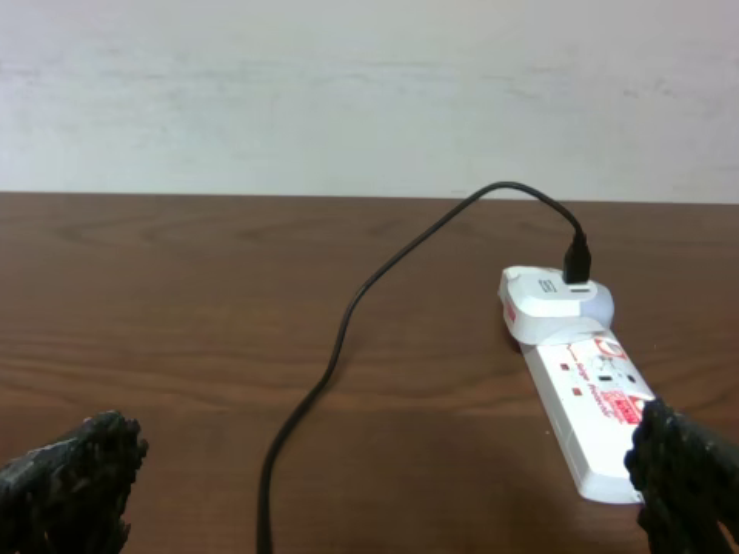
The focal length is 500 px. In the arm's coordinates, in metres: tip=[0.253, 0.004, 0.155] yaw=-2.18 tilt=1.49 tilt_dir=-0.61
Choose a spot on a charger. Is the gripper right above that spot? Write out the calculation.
Charger: at (547, 299)
Spot straight below the gripper: below the picture
Offset right in the picture: about 0.114 m
Offset up in the picture: about 0.215 m
Picture right, in the arm's axes = (cos(yaw), sin(yaw)) = (cos(-2.18), sin(-2.18)) = (-0.572, -0.820)
Picture up, in the arm's axes = (-sin(yaw), cos(yaw)) = (0.820, -0.572)
Move = offset right * picture right + offset up * picture up = 0.114 * (-0.572, -0.820) + 0.215 * (0.820, -0.572) = (0.111, -0.216) m
New position = tip + move = (0.253, 0.004) + (0.111, -0.216) = (0.364, -0.212) m
Distance to move = sqrt(0.111^2 + (-0.216)^2) = 0.243 m
Lined up (within 0.02 m)? 0.243 >= 0.02, so no
